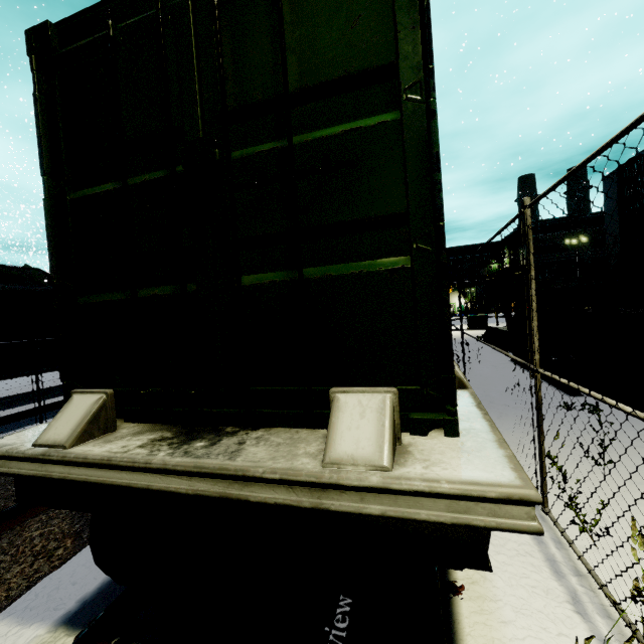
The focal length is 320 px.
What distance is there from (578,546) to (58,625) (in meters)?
4.13

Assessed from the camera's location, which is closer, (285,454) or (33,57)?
(285,454)

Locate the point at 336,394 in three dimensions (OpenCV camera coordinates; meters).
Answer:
(0.07, 0.34, 1.51)

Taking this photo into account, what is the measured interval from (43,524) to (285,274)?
13.6 ft

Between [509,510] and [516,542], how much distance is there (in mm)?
2351

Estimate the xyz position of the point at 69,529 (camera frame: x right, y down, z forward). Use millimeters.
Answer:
(-2715, 2238, 3469)

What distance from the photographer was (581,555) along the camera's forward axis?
99.7 inches

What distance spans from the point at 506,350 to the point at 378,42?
1435cm

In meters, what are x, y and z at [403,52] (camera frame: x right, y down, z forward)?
(0.38, -1.27, 1.52)

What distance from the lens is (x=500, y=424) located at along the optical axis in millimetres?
5777

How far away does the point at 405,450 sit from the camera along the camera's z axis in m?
1.39

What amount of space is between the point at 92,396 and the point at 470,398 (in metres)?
2.34

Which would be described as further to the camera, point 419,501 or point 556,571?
point 556,571

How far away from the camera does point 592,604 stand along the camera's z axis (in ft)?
7.24

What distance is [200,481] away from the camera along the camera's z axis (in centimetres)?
141

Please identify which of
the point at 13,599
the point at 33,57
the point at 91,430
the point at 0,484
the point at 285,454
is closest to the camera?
the point at 285,454

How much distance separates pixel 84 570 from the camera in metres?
2.83

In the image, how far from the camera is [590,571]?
7.92 ft

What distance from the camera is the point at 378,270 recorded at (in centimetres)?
161

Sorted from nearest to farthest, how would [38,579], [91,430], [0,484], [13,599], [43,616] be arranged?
[91,430], [43,616], [13,599], [38,579], [0,484]

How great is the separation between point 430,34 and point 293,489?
6.71ft

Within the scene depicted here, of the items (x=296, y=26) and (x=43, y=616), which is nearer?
(x=296, y=26)

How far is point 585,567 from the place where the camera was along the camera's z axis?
8.16 feet
